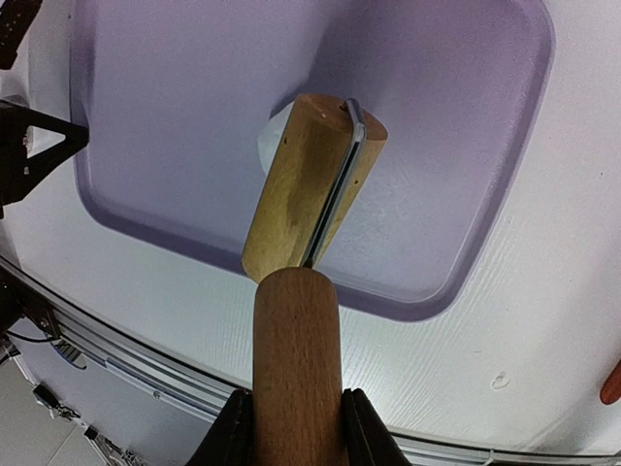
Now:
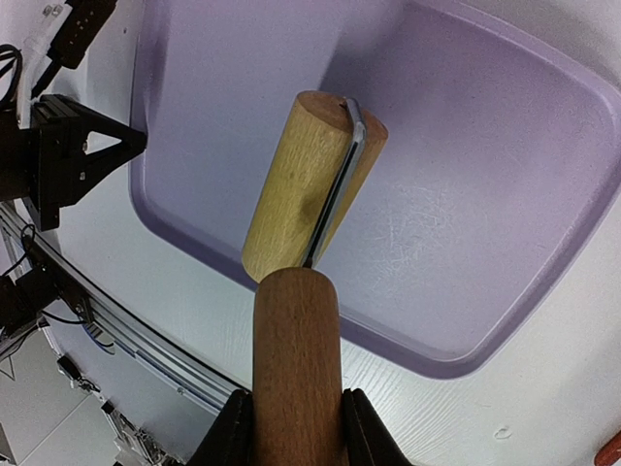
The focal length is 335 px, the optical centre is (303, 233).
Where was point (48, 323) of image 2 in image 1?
[18, 351]
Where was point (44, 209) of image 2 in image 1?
out of view
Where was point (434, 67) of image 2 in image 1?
[363, 0]
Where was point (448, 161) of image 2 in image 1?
[390, 88]
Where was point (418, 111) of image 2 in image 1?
[353, 43]
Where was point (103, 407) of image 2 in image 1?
[86, 433]
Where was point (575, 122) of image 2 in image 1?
[510, 35]
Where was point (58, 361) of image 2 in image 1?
[34, 391]
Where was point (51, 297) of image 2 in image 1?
[16, 316]
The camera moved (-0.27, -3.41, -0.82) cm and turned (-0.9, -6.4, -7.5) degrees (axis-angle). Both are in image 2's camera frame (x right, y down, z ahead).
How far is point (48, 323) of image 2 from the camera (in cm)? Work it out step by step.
Same point in image 1: (18, 351)
Lens distortion: too large to triangulate
Depth by eye: about 60.6 cm
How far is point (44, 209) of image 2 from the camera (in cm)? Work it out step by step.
Same point in image 1: out of view, so can't triangulate
Depth by eye: about 15.0 cm
